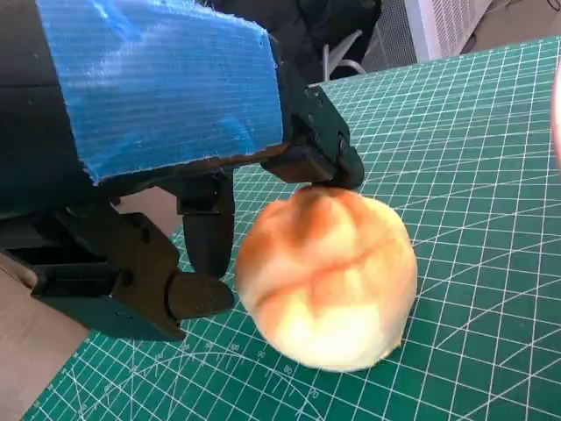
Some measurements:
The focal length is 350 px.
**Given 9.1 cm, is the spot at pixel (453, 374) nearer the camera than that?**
No.

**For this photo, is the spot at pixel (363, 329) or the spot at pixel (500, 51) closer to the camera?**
The spot at pixel (363, 329).

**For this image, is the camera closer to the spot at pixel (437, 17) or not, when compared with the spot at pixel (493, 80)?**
No.

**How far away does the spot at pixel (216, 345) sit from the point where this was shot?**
17.2 cm.

